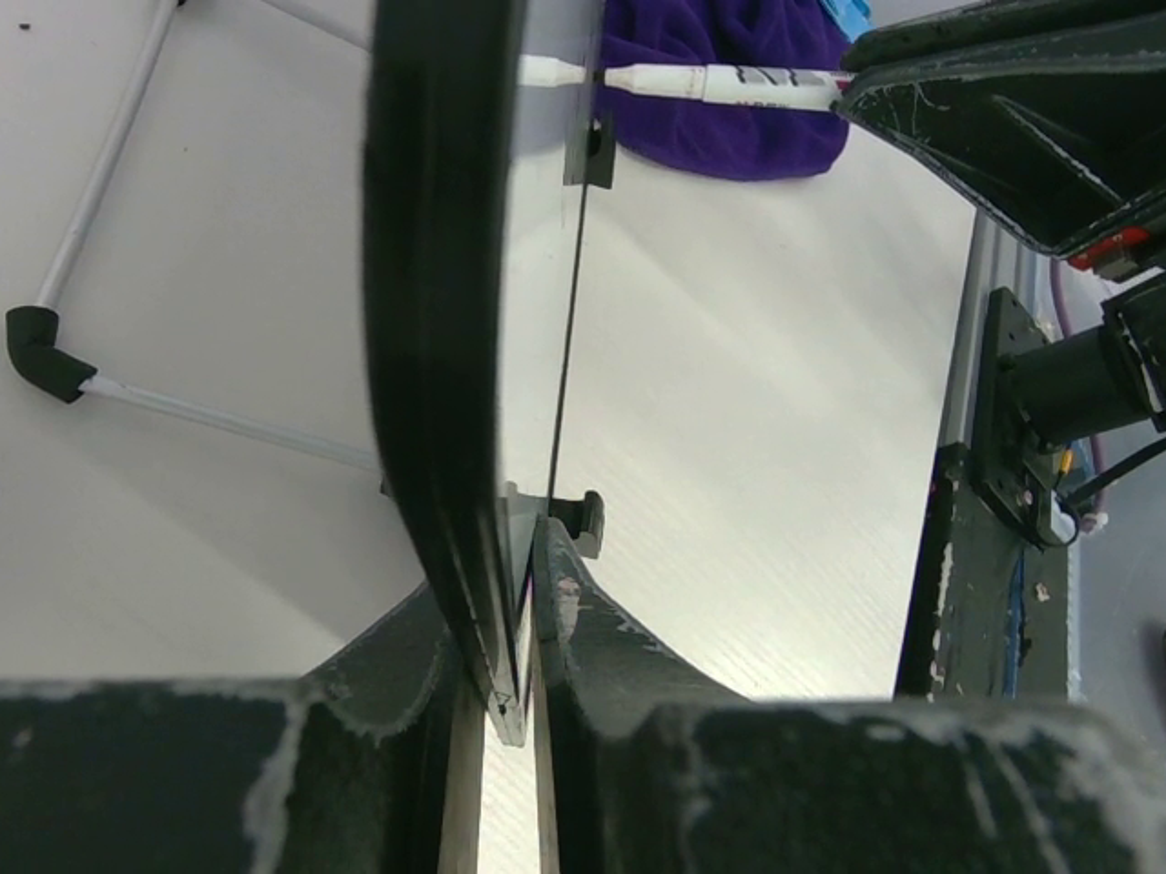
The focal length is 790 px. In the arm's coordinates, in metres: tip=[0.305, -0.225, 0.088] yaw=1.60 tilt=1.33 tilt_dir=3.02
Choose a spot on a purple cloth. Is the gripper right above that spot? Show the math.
Purple cloth: at (744, 144)
Where the gripper would land: (348, 612)
Offset right in the image ≈ 0.191 m
Offset up in the image ≈ 0.257 m
Image right, in the arm's axes = (cos(yaw), sin(yaw)) = (cos(1.60), sin(1.60)) = (-0.029, 1.000)
Image up, in the arm's axes = (-sin(yaw), cos(yaw)) = (-1.000, -0.029)
Move = offset right * image right + offset up * image up = 0.191 * (-0.029, 1.000) + 0.257 * (-1.000, -0.029) = (-0.263, 0.184) m
New position = tip + move = (0.305, -0.225) + (-0.263, 0.184) = (0.042, -0.041) m
Distance to move = sqrt((-0.263)^2 + 0.184^2) = 0.321 m
Lined up (within 0.02 m)? 0.321 >= 0.02, so no
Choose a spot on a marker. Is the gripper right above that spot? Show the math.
Marker: at (738, 86)
Where the gripper would land: (348, 612)
Offset right in the image ≈ 0.067 m
Offset up in the image ≈ 0.138 m
Image right, in the arm's axes = (cos(yaw), sin(yaw)) = (cos(1.60), sin(1.60)) = (-0.029, 1.000)
Image up, in the arm's axes = (-sin(yaw), cos(yaw)) = (-1.000, -0.029)
Move = offset right * image right + offset up * image up = 0.067 * (-0.029, 1.000) + 0.138 * (-1.000, -0.029) = (-0.140, 0.063) m
New position = tip + move = (0.305, -0.225) + (-0.140, 0.063) = (0.165, -0.162) m
Distance to move = sqrt((-0.140)^2 + 0.063^2) = 0.154 m
Lined up (within 0.02 m)? 0.154 >= 0.02, so no
